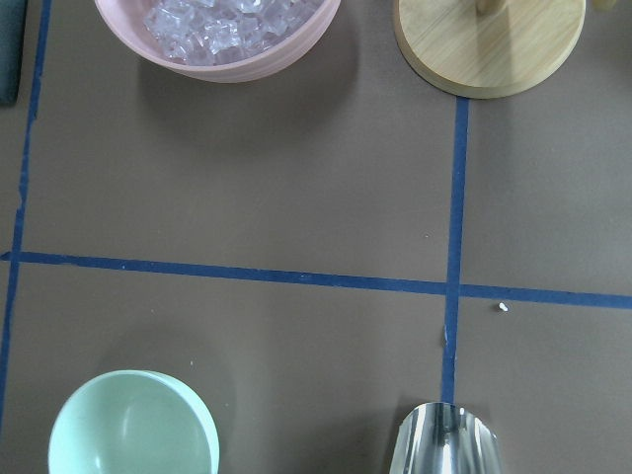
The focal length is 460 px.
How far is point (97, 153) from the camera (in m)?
0.427
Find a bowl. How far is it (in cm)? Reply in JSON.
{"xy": [128, 420], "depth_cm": 39.2}
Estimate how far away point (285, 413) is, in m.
0.381
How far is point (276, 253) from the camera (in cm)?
39.3
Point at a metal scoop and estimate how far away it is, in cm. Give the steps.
Pixel: (441, 438)
Edges: (397, 438), (496, 438)
Size in the image = 496 - 397 = 99 px
Physical size ≈ 7.5 cm
Depth = focal length · physical size / size in the image = 460 · 7.5 / 99 = 34.8 cm
